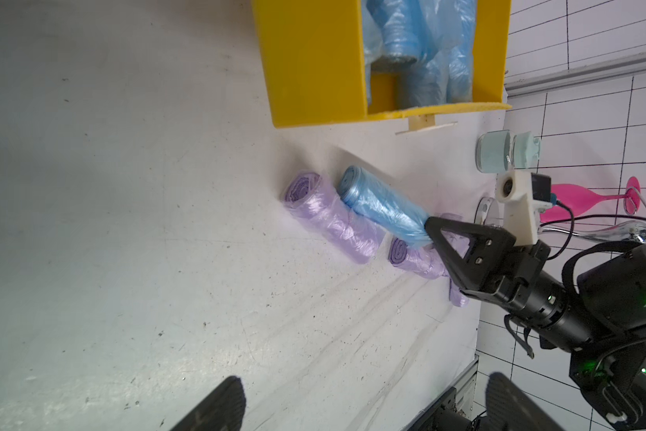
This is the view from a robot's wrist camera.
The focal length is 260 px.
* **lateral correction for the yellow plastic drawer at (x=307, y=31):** left
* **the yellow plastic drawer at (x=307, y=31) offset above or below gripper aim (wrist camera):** up 106 millimeters
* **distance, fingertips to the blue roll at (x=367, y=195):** 167 millimeters
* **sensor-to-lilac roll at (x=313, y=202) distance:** 201 millimeters
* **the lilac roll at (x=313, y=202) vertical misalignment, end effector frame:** up 18 millimeters
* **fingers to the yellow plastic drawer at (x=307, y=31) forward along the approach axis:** 53 millimeters
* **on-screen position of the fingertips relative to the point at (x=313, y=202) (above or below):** below
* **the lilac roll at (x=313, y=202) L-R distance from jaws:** left 34 millimeters
